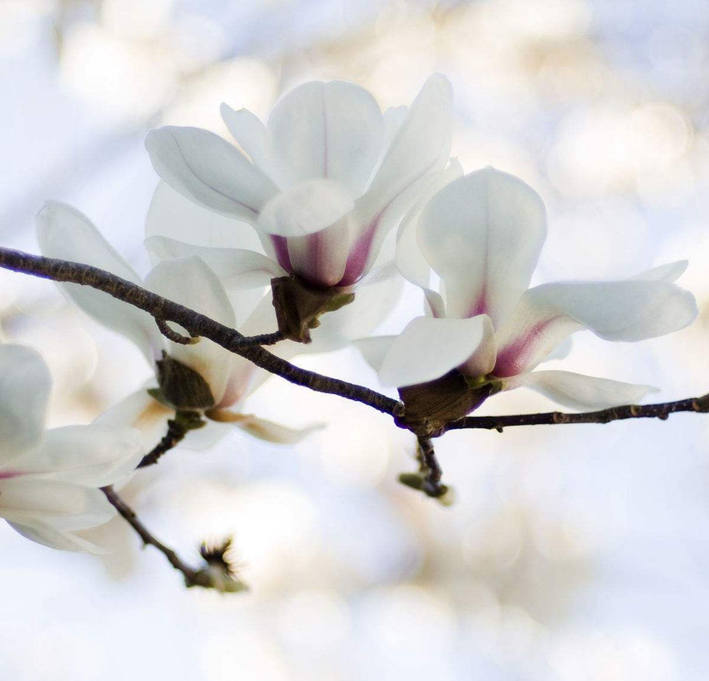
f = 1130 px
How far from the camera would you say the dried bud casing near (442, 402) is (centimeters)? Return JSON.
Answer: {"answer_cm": 41.5}
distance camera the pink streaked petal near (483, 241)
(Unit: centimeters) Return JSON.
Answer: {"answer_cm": 39.4}
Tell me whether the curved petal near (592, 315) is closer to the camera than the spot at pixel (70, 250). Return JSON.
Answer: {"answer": true}
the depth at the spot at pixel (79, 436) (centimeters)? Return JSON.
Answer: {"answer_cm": 41.6}
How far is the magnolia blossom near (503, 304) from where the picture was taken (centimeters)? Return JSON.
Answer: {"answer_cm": 40.7}
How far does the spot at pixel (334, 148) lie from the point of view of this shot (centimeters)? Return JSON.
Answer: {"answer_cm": 40.4}
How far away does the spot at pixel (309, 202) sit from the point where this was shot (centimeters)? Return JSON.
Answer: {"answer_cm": 38.3}
